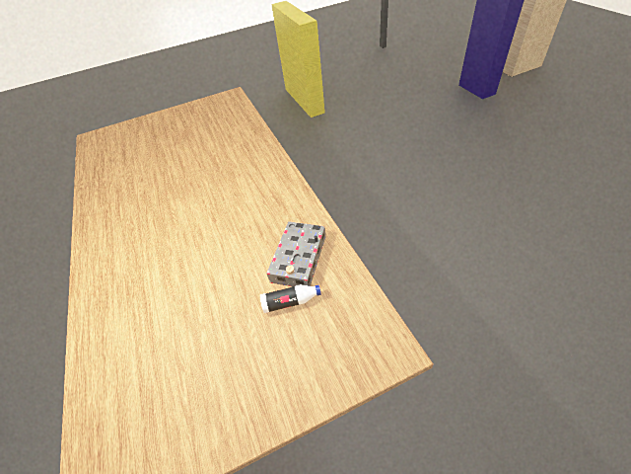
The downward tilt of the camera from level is 49°.
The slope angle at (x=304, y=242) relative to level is 0°.
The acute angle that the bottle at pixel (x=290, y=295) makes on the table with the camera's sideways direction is 12°.
